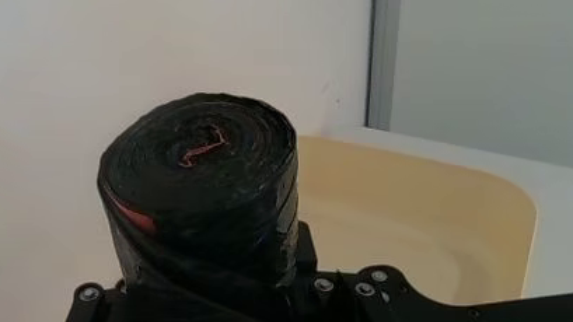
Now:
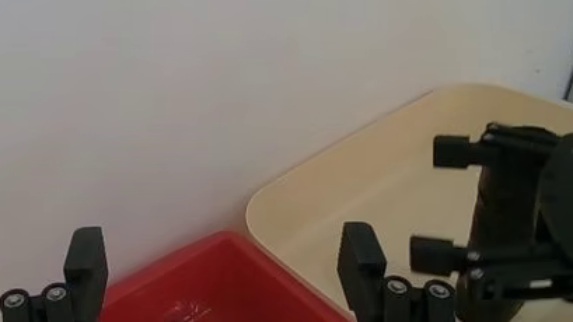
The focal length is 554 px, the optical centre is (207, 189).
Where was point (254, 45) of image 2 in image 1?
[14, 159]
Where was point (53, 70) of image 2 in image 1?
out of view
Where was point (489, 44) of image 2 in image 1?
[289, 85]
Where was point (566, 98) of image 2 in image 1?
[367, 118]
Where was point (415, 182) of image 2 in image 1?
hidden
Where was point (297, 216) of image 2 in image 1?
out of view
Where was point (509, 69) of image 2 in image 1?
[312, 104]
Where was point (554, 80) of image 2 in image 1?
[352, 104]
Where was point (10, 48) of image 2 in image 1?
out of view
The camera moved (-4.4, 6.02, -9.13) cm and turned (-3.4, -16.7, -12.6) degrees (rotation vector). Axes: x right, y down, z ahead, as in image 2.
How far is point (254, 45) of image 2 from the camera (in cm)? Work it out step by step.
In image 1: (14, 159)
Lens distortion: small
Without the rotation = (14, 159) rotated by (3.4, 16.7, 12.6) degrees = (195, 106)
Disparity in y = 106 - 45 = 61 px
Pixels from centre = 106 - 189 = -83 px
Depth = (focal length * move down - pixels from centre * move ahead) / disparity = (554 * 6.02 - (-83) * (-9.13)) / 61 = (3335.08 - 757.79) / 61 = 2577.29 / 61 = 42.3 cm
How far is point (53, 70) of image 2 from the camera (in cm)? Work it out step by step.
In image 1: out of view, so can't triangulate
Depth: about 32.3 cm
